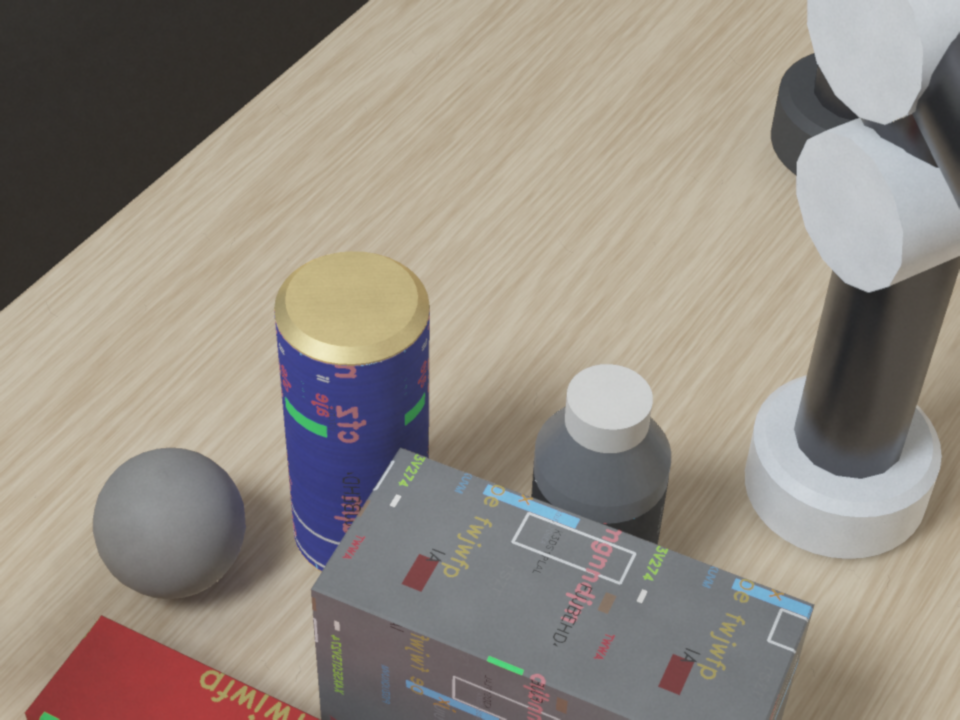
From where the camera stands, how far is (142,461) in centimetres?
66.6

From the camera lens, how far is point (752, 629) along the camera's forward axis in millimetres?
575

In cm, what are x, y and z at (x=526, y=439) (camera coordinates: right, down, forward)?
(1.9, 3.3, 74.7)

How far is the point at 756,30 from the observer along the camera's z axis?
0.933 meters

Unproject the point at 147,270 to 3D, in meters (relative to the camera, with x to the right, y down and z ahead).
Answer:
(-0.149, -0.040, 0.806)

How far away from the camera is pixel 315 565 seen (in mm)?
694

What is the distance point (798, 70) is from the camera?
33.72 inches

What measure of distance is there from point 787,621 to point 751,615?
0.012 metres

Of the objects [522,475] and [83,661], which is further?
[522,475]

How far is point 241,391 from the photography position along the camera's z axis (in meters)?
0.760

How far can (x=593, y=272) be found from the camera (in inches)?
31.99

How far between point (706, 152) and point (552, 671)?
37.4 centimetres

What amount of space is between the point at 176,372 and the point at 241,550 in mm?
99

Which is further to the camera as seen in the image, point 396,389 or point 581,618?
point 396,389

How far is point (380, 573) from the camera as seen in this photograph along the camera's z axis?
1.923 feet

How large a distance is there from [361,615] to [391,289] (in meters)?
0.112

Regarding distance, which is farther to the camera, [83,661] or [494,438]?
[494,438]
